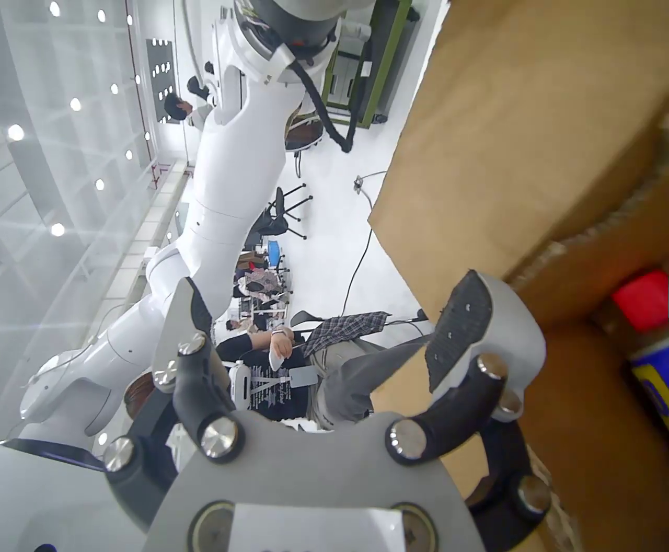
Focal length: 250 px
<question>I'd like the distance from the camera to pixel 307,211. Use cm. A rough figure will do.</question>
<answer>321</answer>
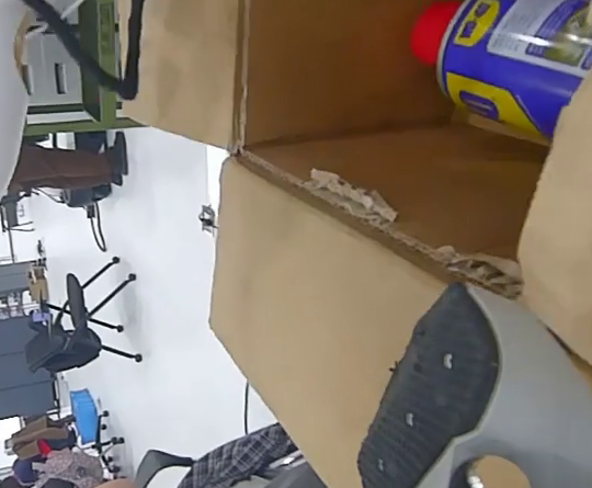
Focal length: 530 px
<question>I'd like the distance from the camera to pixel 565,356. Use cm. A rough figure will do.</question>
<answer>9</answer>
